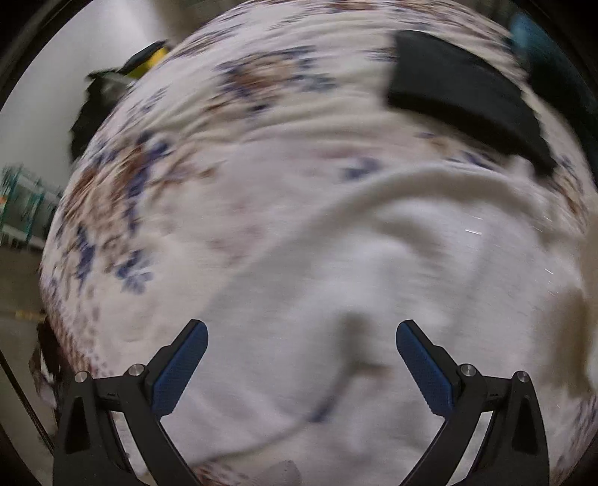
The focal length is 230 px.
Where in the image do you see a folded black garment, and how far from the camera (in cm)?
[463,94], 26.4 cm

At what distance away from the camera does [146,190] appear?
31.9cm

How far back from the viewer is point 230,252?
0.881ft

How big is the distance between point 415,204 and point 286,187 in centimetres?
16.4

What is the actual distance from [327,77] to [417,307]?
415 mm

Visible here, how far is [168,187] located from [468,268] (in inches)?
17.84

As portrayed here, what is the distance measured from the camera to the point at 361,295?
232 millimetres

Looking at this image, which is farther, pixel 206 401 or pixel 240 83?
pixel 240 83

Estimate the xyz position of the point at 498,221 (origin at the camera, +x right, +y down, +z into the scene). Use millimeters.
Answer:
(268, -44, 230)

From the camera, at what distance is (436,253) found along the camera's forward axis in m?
0.228

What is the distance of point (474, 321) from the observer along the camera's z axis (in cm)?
20.6

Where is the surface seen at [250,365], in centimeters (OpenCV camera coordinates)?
(-6.3, 12.5, 22.4)

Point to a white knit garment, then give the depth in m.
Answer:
(392, 283), 0.229 m

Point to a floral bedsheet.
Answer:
(157, 179)

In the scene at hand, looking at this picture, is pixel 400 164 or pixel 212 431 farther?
pixel 400 164

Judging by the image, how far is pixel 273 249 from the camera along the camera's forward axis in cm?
26.2

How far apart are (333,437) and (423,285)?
7.89 inches

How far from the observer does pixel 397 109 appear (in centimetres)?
29.8

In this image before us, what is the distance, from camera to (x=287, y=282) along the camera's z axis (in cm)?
24.5
